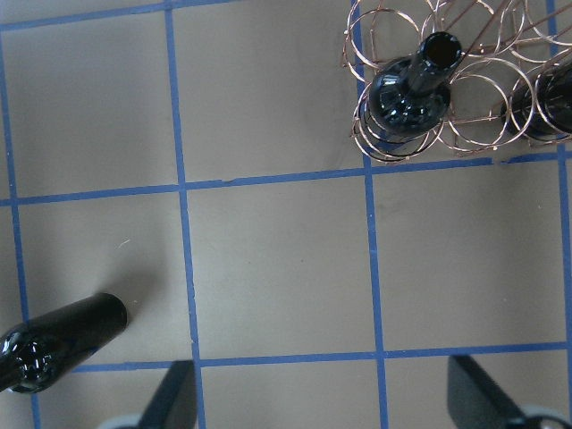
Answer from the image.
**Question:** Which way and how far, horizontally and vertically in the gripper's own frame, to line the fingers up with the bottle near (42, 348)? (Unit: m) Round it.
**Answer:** left: 0.26 and down: 0.10

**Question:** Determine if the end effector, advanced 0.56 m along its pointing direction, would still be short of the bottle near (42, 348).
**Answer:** No.

